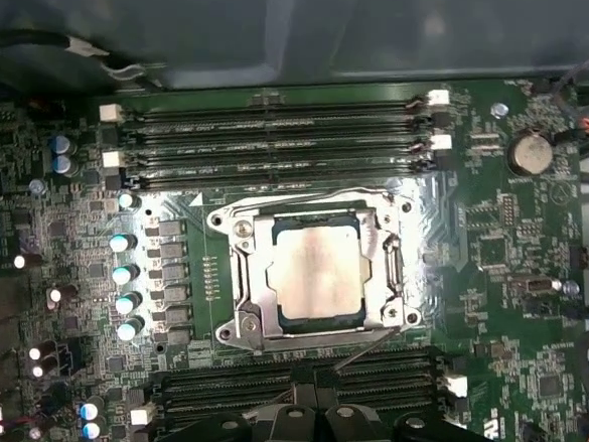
What's the depth to pixel (83,231)?
18.9 centimetres
Distance of the motherboard near (491,258) from camera < 40 centimetres? (Y/N)
Y
Is pixel (77,154) less than 10 centimetres away from where the picture was taken? (Y/N)
N
